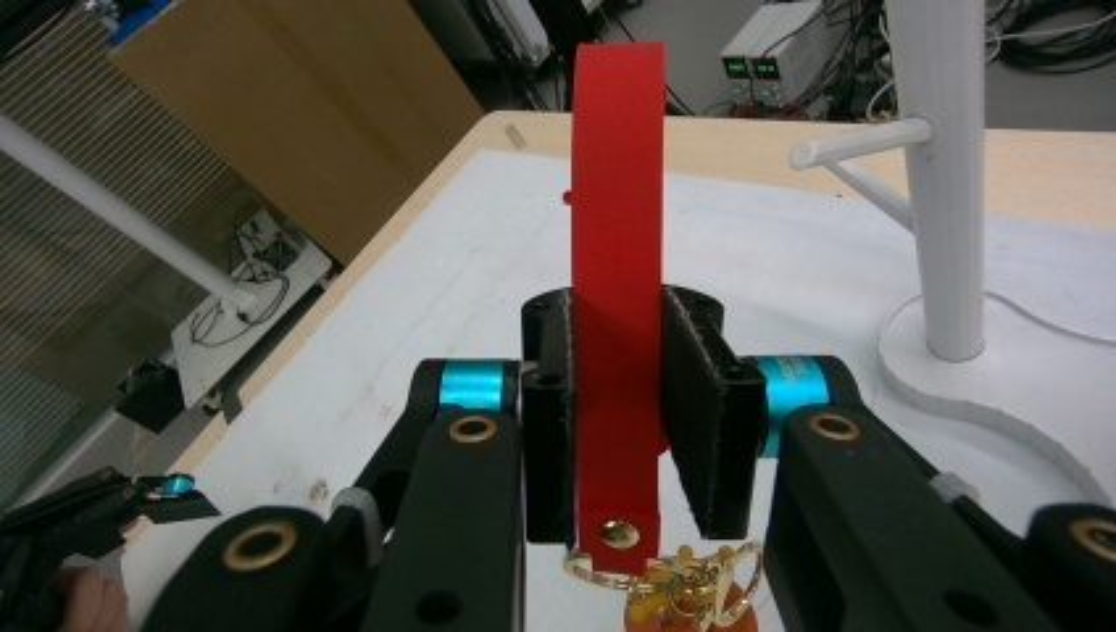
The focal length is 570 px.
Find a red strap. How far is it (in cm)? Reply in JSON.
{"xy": [617, 82], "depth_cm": 9.6}
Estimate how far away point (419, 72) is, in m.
1.760
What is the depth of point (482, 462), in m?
0.062
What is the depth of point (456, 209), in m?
0.557
